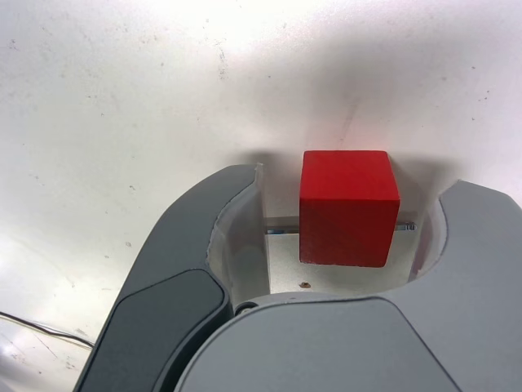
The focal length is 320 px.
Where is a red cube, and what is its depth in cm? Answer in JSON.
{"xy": [348, 196], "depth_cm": 12.5}
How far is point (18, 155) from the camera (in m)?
0.19
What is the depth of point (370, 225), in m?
0.13
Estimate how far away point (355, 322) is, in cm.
5.7
